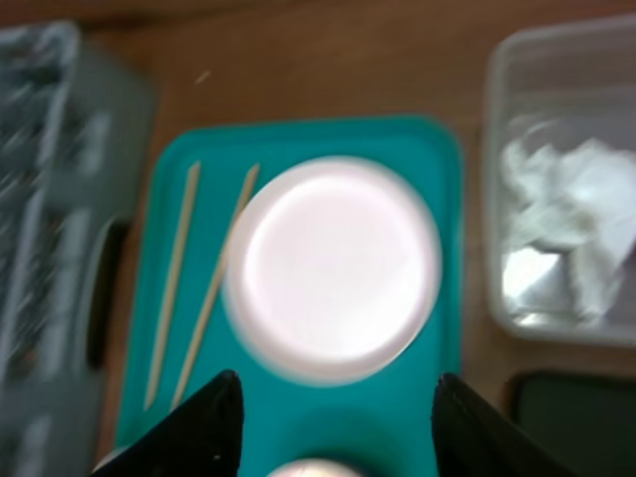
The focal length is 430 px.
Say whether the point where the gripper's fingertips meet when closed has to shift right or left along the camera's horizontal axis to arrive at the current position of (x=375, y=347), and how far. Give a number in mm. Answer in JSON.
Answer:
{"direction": "right", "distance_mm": 43}

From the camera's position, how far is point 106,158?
43.1 cm

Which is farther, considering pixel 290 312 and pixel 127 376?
pixel 127 376

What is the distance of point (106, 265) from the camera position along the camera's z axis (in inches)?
17.54

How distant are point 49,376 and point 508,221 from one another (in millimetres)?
410

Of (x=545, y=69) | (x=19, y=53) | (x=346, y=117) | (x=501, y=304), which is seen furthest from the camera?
(x=19, y=53)

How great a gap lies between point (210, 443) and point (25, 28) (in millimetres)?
496

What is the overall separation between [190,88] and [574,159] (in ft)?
1.25

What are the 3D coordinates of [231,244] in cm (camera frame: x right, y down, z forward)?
(-7.7, 0.5, 38.8)

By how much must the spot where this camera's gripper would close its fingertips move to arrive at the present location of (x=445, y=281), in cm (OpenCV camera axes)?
(9.8, 0.0, 24.4)

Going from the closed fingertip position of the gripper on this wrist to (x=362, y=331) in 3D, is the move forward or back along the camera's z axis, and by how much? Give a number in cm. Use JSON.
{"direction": "forward", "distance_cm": 26.0}

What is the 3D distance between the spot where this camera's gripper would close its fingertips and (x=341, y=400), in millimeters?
279

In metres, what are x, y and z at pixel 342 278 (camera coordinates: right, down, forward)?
(0.021, 0.035, 0.368)

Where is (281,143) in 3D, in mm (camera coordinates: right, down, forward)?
(-35, -91, 417)

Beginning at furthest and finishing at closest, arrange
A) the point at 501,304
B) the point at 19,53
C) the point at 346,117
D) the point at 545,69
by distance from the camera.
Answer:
1. the point at 19,53
2. the point at 346,117
3. the point at 501,304
4. the point at 545,69

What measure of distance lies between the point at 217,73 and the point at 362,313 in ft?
0.98

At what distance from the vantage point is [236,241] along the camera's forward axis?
38.9 centimetres

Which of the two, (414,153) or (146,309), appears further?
(146,309)

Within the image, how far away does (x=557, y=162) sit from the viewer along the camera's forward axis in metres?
0.30

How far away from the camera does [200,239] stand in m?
0.43

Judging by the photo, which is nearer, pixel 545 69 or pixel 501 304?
pixel 545 69

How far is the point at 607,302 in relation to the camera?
300mm

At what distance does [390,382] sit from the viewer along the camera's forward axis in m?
0.34

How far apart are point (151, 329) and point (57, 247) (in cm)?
11.3

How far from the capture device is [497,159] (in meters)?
0.33

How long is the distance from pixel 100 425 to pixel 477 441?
469 mm

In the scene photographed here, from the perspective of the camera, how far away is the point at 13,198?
487 mm
